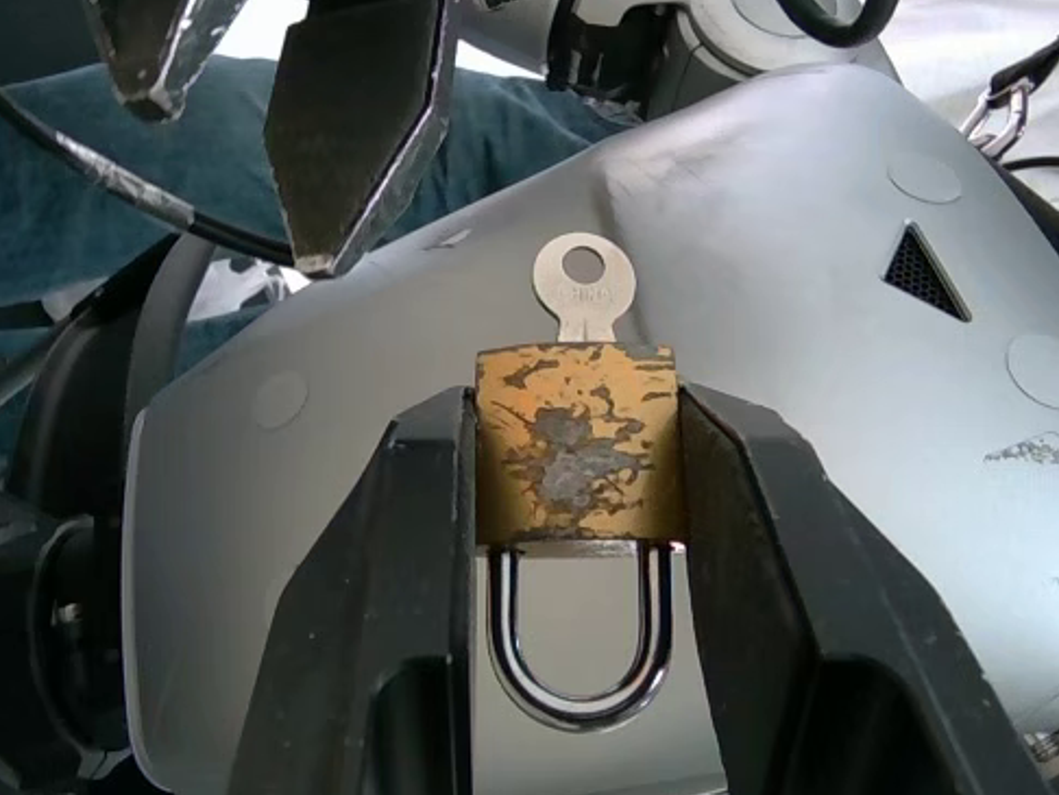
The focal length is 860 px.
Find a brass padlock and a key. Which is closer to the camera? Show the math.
Brass padlock: pixel (578, 449), depth: about 9.3 cm
Key: pixel (582, 288), depth: about 11.3 cm
Compare the depths: 9.3 < 11.3
Closer: brass padlock
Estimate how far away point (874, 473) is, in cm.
16.7
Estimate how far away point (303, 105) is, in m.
0.14
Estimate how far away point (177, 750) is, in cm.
22.6
